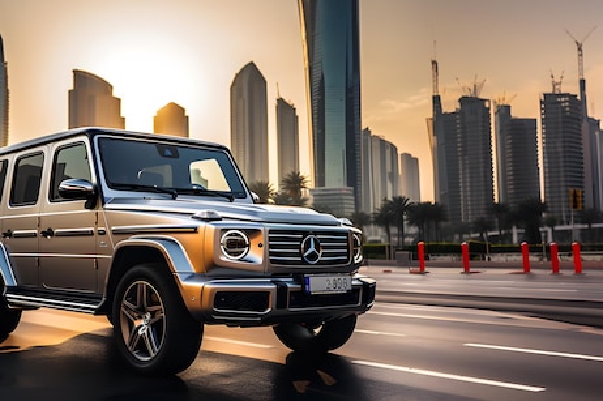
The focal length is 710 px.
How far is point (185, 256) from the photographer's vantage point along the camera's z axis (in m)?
5.94

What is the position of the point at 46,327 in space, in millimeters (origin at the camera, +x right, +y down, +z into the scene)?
(-3575, 1772, 10007)

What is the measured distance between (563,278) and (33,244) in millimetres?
16833

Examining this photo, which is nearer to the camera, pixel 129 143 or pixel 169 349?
pixel 169 349

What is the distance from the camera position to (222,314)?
572cm

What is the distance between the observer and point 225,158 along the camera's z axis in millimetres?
8296

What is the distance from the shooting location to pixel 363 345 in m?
8.10

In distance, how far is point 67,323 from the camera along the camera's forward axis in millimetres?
10563

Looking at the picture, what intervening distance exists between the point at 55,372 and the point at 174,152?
256cm

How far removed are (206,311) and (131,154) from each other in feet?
7.89

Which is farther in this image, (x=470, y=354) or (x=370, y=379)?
(x=470, y=354)

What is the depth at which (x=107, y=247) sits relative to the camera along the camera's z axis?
21.9 ft

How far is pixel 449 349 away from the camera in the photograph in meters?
7.78

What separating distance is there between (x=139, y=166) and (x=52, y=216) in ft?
3.71

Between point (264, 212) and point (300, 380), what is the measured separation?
4.82 ft

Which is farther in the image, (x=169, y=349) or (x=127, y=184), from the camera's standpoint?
(x=127, y=184)

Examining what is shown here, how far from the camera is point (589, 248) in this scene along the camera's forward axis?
55.9m

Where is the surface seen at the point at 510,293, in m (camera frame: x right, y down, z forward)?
(4.59, 2.03, 15.58)

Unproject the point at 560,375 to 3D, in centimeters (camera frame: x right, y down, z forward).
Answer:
(229, 154, 631)

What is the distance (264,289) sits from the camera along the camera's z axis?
5.72 m

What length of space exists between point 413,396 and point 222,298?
1.67m
